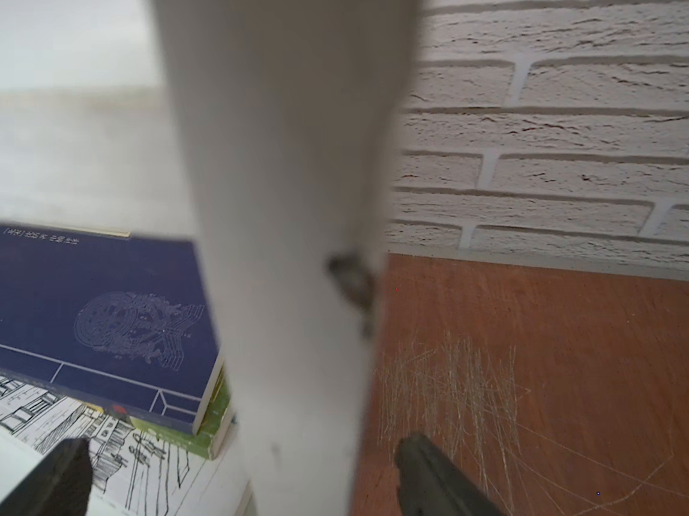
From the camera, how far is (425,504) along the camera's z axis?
0.090 meters

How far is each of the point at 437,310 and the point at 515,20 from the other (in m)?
0.269

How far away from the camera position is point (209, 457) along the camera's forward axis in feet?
0.556

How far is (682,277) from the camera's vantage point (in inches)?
21.52

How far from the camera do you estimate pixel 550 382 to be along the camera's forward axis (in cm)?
42.7

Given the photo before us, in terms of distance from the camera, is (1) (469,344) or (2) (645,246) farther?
(2) (645,246)

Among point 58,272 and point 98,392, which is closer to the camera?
point 98,392

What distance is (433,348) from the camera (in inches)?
17.44

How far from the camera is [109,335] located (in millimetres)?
173

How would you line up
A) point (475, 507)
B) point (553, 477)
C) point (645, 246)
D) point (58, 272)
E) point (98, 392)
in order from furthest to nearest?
point (645, 246) → point (553, 477) → point (58, 272) → point (98, 392) → point (475, 507)

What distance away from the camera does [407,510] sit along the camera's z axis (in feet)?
0.327

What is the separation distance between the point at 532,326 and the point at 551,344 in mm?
22

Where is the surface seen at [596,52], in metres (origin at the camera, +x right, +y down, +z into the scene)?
(0.216, -0.172, 0.413)

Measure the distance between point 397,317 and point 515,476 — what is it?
0.159 metres

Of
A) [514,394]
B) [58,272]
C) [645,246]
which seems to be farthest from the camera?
[645,246]

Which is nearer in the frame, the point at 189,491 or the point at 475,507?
the point at 475,507

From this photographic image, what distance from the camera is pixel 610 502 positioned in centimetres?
36.2

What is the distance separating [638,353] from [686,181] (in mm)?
169

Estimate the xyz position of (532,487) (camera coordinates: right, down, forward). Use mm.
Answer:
(136, 162, 362)

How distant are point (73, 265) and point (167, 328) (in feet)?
0.248

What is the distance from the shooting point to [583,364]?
44.5 centimetres

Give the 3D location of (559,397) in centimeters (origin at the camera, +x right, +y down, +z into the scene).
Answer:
(17.9, 11.2, 41.8)

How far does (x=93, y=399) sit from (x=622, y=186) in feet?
1.732
